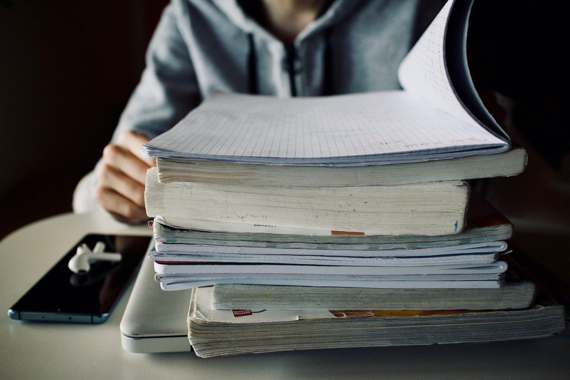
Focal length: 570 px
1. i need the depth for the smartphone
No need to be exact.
39 cm.
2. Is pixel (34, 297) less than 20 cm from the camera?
No.
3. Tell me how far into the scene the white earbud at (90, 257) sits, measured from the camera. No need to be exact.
42 cm.
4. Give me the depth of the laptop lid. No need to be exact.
34 cm.
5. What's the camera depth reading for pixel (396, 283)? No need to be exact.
32 cm.
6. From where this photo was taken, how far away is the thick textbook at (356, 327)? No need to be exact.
32 cm.
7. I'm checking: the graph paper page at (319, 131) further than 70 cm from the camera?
No.
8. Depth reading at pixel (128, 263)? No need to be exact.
43 cm.
